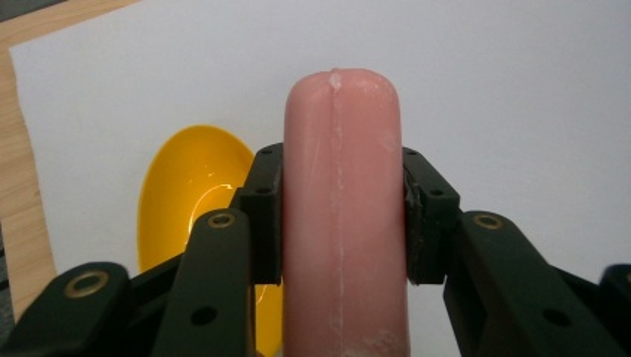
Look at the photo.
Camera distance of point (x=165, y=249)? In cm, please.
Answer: 17.7
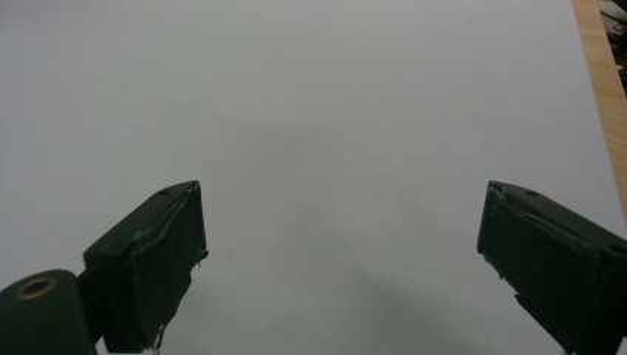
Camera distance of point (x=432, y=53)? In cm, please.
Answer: 21.5
